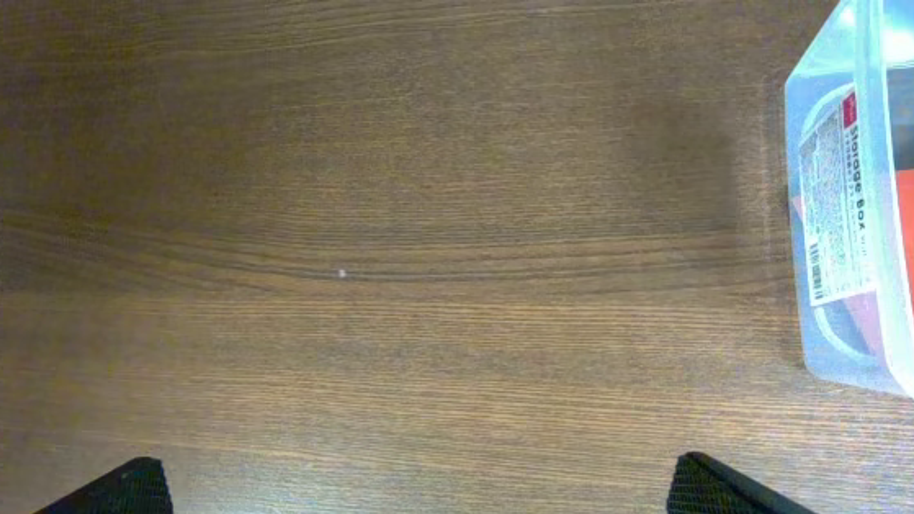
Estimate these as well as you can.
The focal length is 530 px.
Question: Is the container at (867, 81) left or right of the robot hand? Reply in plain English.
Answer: Going by the photo, right.

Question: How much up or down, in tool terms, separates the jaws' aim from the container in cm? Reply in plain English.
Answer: Target offset 5.8 cm up.

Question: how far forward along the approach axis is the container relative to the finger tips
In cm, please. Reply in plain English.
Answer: It's 13.5 cm.

